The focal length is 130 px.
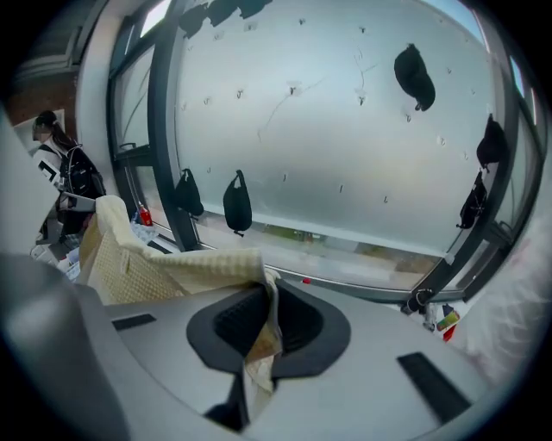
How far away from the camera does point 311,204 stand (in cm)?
49.7

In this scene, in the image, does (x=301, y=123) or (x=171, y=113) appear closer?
(x=301, y=123)

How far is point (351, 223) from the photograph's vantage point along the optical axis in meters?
0.487

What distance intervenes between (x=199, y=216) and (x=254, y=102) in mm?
658

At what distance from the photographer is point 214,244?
84.8 centimetres

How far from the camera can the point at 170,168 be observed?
0.545 m

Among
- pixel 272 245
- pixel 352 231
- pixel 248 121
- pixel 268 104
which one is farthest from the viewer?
pixel 272 245

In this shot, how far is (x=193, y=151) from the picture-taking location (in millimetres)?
518

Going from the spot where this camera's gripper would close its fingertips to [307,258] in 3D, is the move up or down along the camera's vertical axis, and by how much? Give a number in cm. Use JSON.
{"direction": "down", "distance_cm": 17.7}

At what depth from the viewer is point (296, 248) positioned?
64.7 cm

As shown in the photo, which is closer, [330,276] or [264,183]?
[264,183]

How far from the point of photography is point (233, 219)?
0.568 metres

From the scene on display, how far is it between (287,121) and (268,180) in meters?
0.225

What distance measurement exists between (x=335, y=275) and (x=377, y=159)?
25.57 inches

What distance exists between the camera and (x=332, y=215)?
1.623ft

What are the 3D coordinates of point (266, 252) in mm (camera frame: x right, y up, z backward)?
(-44, -210, -748)

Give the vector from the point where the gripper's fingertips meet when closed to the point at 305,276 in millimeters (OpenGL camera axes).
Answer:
(191, -299, -609)

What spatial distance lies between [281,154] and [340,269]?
0.675 m

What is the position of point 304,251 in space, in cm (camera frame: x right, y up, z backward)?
(15.7, -17.5, -64.7)

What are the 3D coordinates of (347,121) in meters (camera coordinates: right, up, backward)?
(0.228, 0.299, -0.323)

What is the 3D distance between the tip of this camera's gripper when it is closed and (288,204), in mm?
437

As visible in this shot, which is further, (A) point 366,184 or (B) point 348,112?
(A) point 366,184

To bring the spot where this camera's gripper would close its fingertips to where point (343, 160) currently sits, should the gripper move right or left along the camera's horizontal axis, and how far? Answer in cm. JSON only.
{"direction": "right", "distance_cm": 23.8}

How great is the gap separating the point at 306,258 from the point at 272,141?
0.594 m

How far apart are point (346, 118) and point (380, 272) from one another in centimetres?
82.4

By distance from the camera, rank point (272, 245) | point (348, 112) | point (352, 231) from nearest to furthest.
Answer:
point (348, 112) < point (352, 231) < point (272, 245)

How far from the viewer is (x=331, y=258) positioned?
64.9 centimetres
